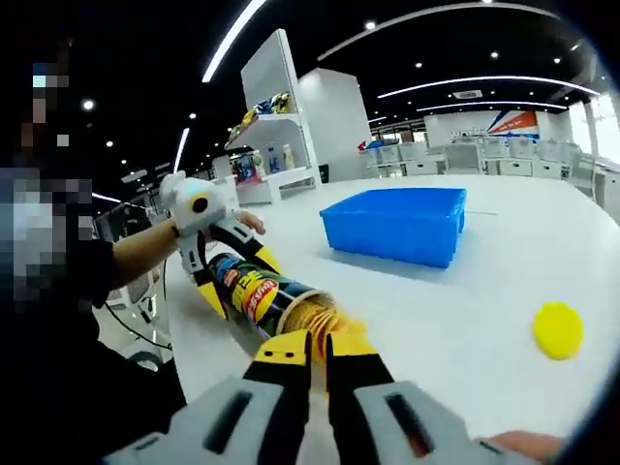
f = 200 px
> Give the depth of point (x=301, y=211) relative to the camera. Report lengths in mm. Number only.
761
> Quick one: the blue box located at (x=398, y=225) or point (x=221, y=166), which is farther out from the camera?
point (x=221, y=166)
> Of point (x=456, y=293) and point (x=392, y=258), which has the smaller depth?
point (x=456, y=293)
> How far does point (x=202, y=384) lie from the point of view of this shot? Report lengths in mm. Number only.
137
